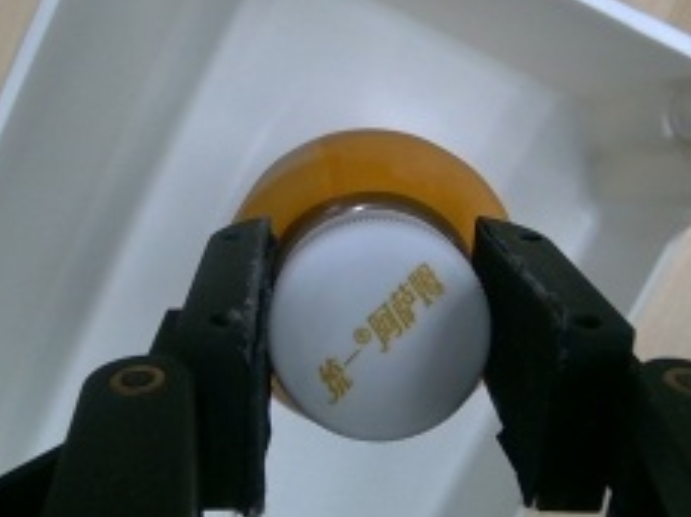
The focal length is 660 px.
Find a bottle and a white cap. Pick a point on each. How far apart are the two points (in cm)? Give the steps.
Bottle: pixel (357, 260), depth ≈ 9.0 cm
White cap: pixel (382, 320), depth ≈ 9.0 cm
Difference in the image plane ≈ 0.9 cm
Depth difference = 9.0 − 9.0 = 0.0 cm
Straight-line distance = √(difference in the image plane² + depth difference²) = √(0.9² + 0.0²) = 0.9 cm
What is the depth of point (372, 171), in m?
0.122
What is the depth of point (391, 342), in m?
0.090
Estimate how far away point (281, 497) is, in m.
0.274
